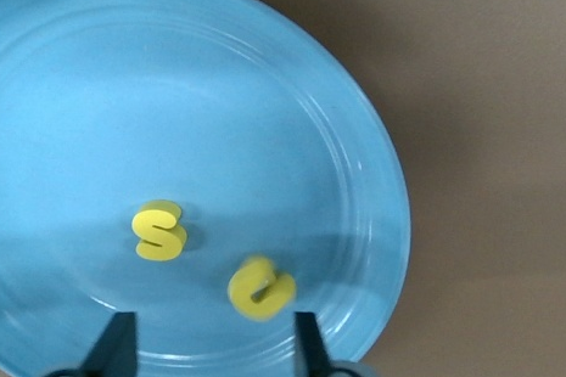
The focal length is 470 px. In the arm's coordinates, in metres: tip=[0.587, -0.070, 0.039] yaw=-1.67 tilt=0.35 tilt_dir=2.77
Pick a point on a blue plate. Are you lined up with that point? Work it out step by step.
Blue plate: at (89, 91)
Spot straight below the gripper: (226, 271)
Error right in the image ≈ -0.048 m
Error up in the image ≈ 0.077 m
Image right, in the arm's axes = (cos(yaw), sin(yaw)) = (cos(-1.67), sin(-1.67)) = (-0.099, -0.995)
Image up, in the arm's axes = (-sin(yaw), cos(yaw)) = (0.995, -0.099)
Move = error right × image right + error up × image up = -0.048 × (-0.099, -0.995) + 0.077 × (0.995, -0.099) = (0.081, 0.040) m
Target = tip + move = (0.587, -0.070) + (0.081, 0.040) = (0.668, -0.030) m
Length of the move = √(0.081² + 0.040²) = 0.090 m
Lined up (within 0.02 m)? 0.090 ≥ 0.02, so no
